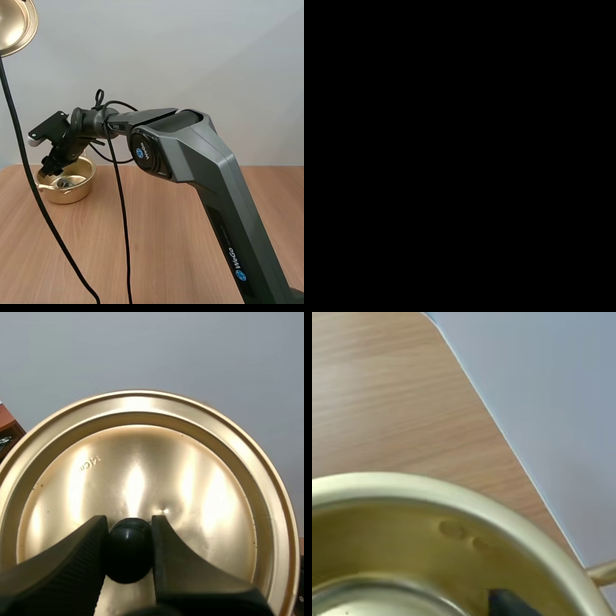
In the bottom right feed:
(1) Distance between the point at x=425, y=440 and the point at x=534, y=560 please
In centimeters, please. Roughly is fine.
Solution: 12 centimeters
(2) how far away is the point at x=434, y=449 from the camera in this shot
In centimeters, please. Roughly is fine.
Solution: 25 centimeters
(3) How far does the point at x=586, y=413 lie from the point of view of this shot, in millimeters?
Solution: 198 millimeters
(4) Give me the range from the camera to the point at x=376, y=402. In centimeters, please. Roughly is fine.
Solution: 26 centimeters
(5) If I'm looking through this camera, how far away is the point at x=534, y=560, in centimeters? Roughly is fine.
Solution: 15 centimeters
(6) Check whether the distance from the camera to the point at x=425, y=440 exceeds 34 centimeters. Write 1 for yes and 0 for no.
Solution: 0
